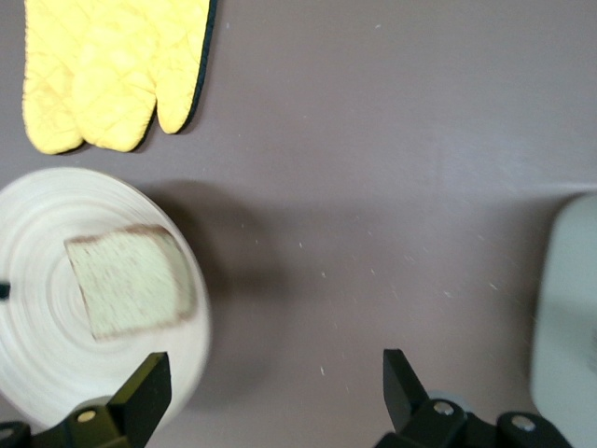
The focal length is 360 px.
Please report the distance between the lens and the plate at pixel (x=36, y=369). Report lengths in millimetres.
Approximately 435 millimetres
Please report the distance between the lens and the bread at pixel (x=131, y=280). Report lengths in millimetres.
Approximately 356 millimetres
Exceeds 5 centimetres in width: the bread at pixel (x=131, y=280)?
Yes
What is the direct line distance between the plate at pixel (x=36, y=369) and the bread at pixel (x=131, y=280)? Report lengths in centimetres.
Approximately 21.1 centimetres
